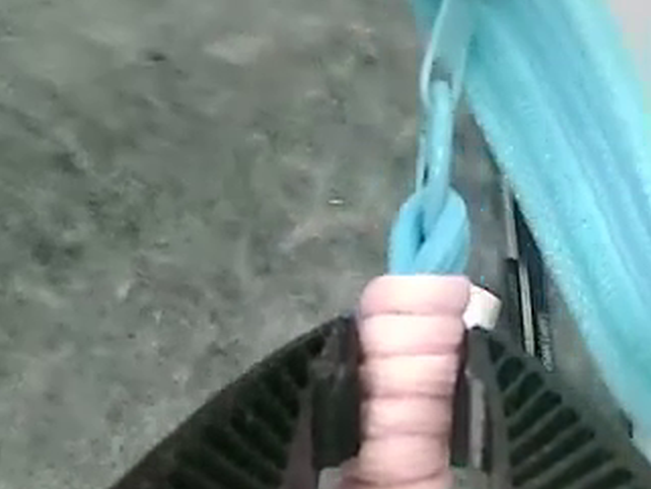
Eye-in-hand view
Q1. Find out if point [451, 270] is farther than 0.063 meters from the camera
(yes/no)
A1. Yes

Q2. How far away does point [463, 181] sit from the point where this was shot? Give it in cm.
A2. 25.3

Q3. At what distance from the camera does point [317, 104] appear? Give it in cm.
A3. 25.2

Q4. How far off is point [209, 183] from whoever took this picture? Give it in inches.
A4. 9.7

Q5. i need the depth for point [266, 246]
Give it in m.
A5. 0.244

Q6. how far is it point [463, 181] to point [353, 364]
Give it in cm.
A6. 13.0

